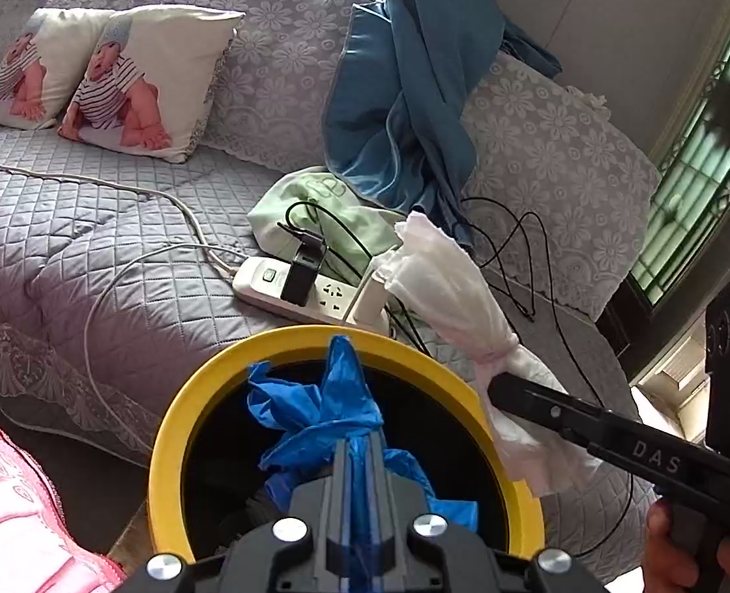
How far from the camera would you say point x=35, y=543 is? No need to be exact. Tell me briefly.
The camera sees point x=35, y=543 at a depth of 13 cm.

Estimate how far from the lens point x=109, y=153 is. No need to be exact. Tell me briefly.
Seen from the camera, point x=109, y=153 lies at a depth of 67 cm.

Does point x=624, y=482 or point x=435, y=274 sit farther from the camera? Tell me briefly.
Looking at point x=624, y=482 and point x=435, y=274, the one further back is point x=624, y=482.

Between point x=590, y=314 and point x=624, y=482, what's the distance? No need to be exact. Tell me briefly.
A straight line from point x=590, y=314 to point x=624, y=482 would be 53 cm long.

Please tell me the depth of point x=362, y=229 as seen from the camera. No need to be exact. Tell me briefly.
From the viewpoint of this photo, point x=362, y=229 is 56 cm away.

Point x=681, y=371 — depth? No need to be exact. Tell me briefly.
The estimated depth of point x=681, y=371 from the camera is 166 cm.

